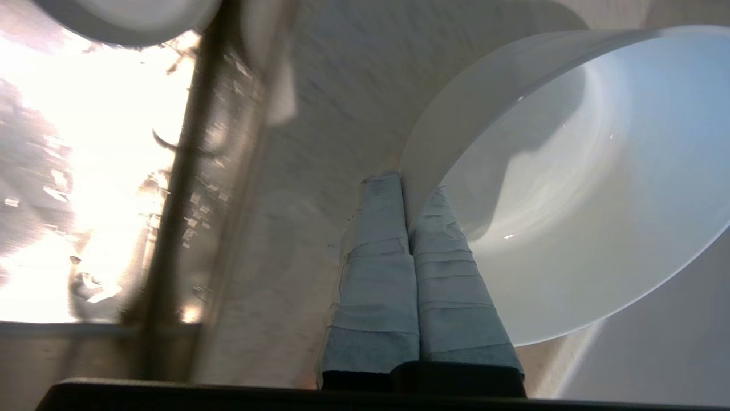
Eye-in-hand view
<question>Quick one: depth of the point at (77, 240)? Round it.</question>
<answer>Around 31 cm.</answer>
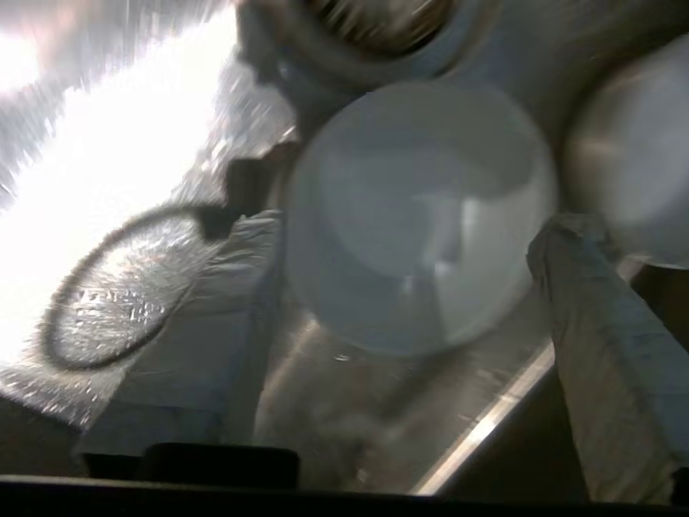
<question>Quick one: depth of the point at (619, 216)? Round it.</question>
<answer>Around 27 cm.</answer>
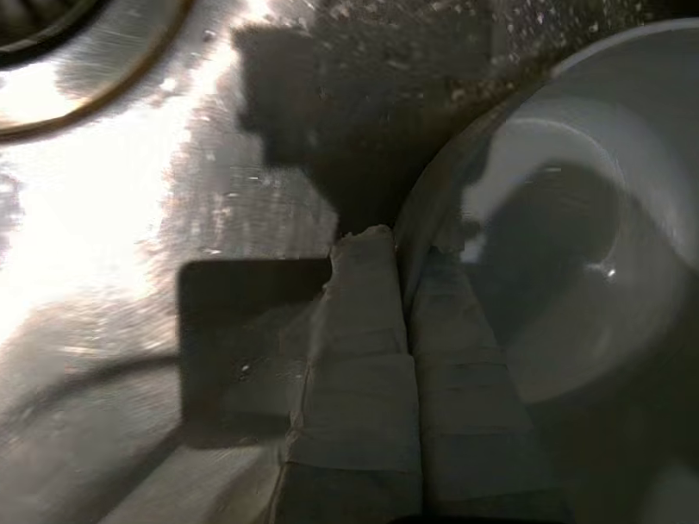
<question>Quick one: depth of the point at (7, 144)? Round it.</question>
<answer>Around 14 cm.</answer>
